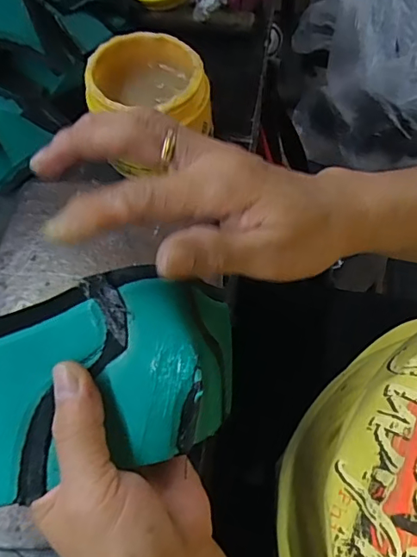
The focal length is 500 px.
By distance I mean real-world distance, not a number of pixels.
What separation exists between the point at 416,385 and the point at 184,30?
43.6 cm

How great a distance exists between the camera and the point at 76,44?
0.457 metres

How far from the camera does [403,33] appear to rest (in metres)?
1.295

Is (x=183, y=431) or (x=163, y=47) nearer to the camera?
(x=183, y=431)

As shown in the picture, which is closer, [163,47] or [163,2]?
[163,47]

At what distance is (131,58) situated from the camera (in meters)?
0.427

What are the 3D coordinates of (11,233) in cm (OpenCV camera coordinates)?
(-14.9, -3.4, 41.1)

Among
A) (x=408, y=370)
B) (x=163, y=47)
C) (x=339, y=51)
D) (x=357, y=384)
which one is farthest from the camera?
(x=339, y=51)

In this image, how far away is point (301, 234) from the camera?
236mm

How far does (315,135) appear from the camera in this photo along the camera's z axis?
4.478 feet

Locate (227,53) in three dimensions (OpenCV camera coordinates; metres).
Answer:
(0.023, -0.234, 0.535)

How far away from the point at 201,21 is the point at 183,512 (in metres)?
0.475

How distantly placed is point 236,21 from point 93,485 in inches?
18.94

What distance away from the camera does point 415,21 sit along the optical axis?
1.295m

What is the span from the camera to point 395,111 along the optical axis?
4.174ft

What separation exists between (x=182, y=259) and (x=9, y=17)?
30.9 centimetres

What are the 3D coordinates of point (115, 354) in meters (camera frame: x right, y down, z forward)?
(-0.041, 0.036, 0.234)

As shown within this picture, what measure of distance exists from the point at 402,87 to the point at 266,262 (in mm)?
1235

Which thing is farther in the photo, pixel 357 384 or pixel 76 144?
pixel 357 384

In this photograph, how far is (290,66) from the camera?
1496 mm

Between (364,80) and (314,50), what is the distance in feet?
0.873

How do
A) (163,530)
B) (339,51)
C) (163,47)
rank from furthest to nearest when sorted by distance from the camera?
(339,51) > (163,47) > (163,530)

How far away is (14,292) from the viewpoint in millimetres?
386
